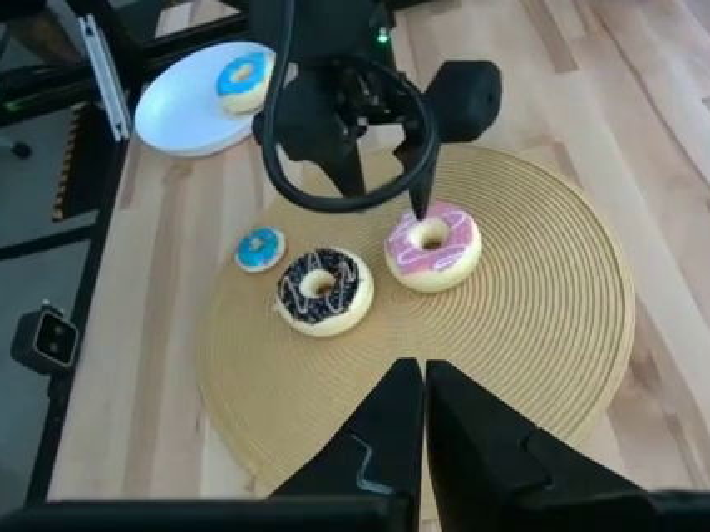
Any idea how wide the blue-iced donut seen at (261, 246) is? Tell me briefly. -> Something like 4.8 centimeters.
